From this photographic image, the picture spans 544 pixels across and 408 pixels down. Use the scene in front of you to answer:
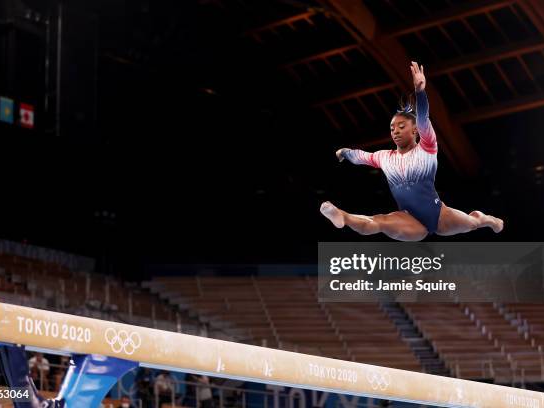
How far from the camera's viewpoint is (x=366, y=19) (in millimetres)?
22097

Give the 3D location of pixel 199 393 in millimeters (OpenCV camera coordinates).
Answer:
(-1319, 3449, 18442)

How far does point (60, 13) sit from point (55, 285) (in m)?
6.06

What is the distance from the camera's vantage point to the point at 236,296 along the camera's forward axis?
85.8 feet

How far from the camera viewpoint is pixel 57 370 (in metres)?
18.4

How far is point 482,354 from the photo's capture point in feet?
74.9

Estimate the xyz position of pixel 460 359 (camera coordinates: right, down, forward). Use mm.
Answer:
(4224, 3484, 22757)

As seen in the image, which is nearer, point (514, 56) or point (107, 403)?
point (107, 403)

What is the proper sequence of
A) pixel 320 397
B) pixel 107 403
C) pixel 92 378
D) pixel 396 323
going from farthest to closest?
pixel 396 323 > pixel 320 397 > pixel 107 403 > pixel 92 378

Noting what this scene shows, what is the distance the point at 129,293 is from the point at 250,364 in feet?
54.9

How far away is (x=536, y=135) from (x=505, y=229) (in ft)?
10.4

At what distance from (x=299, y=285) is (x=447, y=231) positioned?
16.6m

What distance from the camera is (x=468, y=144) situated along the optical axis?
80.1 feet

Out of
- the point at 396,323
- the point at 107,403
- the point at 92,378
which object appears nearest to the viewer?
the point at 92,378

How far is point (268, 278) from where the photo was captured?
27.2m

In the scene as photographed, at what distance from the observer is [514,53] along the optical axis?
22392 mm

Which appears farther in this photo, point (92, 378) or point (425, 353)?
point (425, 353)

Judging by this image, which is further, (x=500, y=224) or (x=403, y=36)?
(x=403, y=36)

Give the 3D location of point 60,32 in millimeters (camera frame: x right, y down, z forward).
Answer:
(-4521, -3666, 21633)

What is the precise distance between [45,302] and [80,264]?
20.4 ft

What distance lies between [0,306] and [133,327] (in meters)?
1.37

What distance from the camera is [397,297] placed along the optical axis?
42.5 ft

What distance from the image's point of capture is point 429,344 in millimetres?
23940
